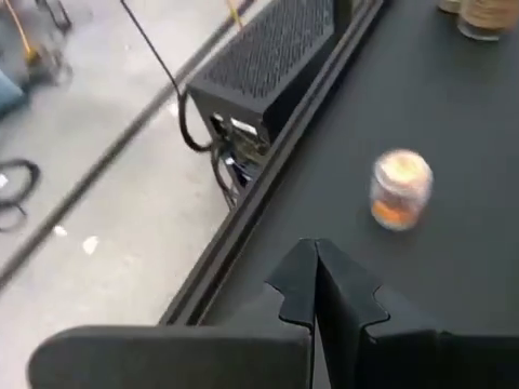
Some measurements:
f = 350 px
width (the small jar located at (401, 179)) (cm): 4.3
